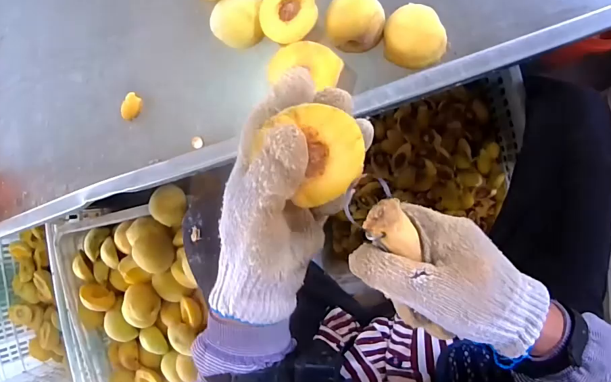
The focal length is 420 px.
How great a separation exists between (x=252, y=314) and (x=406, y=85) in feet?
0.823

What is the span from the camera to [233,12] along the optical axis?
0.440 m

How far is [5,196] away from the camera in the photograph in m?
0.572

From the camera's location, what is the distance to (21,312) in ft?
2.845

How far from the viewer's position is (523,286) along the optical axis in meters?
0.229

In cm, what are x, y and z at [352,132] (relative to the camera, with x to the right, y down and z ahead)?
(2.9, -3.5, 25.3)

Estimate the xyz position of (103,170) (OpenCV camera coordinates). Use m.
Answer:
(-0.272, -0.022, 0.518)

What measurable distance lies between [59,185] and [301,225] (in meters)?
0.439

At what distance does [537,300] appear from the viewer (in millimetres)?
223

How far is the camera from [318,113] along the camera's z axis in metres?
0.248

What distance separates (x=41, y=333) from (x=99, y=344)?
0.354m

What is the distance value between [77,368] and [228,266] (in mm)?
680

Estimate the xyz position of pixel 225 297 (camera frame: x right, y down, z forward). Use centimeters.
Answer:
(-5.3, 7.4, 27.7)

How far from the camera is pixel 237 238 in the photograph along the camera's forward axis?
0.255 meters

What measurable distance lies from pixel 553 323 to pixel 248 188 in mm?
220

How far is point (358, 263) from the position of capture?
240 mm

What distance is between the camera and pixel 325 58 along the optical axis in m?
0.403
